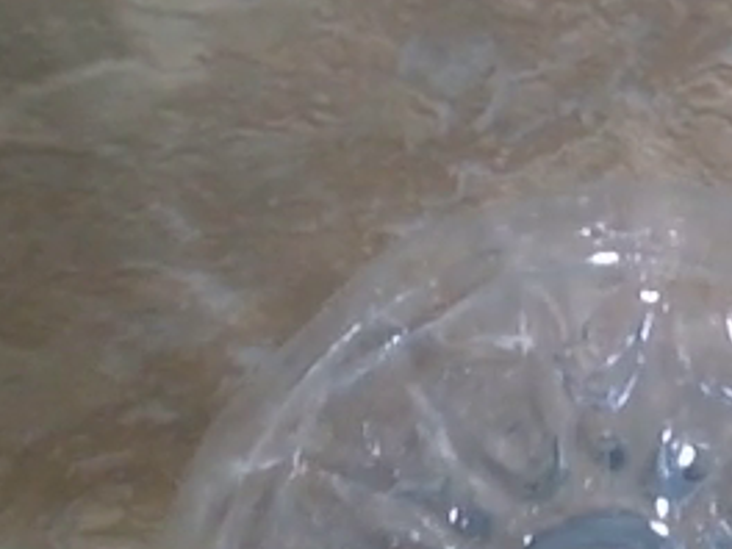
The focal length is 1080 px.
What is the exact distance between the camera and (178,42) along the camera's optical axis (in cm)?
7.0

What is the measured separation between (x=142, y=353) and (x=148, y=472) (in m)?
0.017

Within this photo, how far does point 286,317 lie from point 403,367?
1.3 cm

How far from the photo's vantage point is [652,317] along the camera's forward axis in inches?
3.23

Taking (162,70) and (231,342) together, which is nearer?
(162,70)

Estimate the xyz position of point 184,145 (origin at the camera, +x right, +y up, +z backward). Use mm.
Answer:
(-12, 9, -76)

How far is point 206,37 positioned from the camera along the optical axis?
70 mm

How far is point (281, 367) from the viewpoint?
93mm

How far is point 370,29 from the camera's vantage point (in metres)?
0.073

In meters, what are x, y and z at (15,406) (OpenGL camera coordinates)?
(-0.027, -0.010, -0.091)

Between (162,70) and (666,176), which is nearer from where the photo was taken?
(162,70)

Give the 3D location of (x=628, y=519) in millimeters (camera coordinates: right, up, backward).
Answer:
(19, -18, -78)

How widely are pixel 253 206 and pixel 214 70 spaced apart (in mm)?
13

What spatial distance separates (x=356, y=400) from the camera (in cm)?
8.4

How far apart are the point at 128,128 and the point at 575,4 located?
31 mm

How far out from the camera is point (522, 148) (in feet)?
0.280

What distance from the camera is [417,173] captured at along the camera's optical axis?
0.276 ft

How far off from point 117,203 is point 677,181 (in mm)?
47

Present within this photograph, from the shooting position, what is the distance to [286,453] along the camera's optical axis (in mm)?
83
